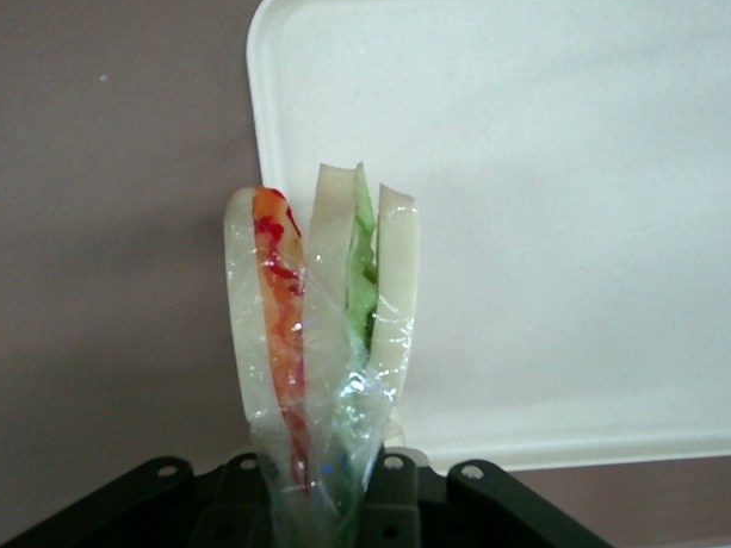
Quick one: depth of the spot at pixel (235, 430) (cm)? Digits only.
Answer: 28.1
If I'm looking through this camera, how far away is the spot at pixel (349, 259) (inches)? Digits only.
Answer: 5.1
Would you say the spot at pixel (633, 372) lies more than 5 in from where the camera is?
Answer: yes
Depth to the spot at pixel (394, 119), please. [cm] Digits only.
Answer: 22.6
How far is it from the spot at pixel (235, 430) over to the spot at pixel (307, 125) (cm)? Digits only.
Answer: 18.4
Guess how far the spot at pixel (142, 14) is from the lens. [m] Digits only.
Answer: 0.214
